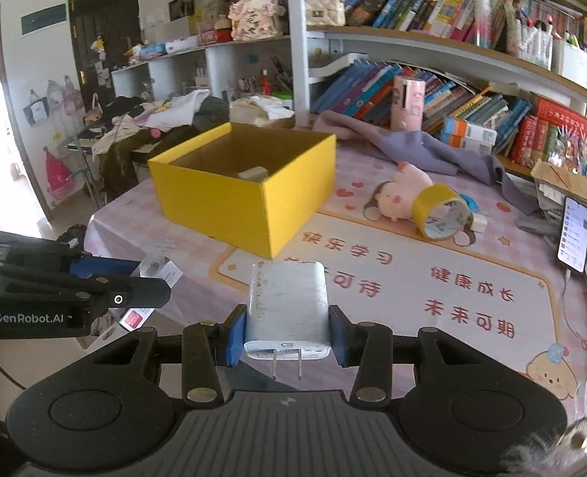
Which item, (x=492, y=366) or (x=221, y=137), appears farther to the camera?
(x=221, y=137)

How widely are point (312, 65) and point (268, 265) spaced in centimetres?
84.9

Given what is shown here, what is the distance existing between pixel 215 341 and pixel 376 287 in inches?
11.51

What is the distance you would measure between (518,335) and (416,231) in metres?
0.236

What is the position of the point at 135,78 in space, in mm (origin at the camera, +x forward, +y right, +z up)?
(1247, -873, 902)

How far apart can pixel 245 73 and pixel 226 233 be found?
0.961m

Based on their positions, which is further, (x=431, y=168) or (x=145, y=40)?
(x=145, y=40)

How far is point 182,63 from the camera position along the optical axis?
1161 millimetres

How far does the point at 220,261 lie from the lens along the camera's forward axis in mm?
400

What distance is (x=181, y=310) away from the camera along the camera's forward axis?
1.548ft

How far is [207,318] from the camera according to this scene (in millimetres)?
413

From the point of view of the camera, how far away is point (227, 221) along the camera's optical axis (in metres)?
0.399

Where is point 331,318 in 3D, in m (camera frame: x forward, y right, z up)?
(0.123, 0.017, -0.035)

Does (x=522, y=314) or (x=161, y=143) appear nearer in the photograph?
(x=522, y=314)

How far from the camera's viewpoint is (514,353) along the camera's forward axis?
25.1 cm

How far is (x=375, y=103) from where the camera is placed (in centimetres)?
74.0

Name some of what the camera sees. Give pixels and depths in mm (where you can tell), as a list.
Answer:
- phone (574, 235)
- yellow cardboard box (257, 214): 358 mm
- pink plush pig (405, 191): 427 mm
- yellow tape roll (440, 214)
- white plug charger (288, 303): 131 mm
- purple cloth (430, 149): 606 mm

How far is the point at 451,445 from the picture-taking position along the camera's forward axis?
0.123 ft
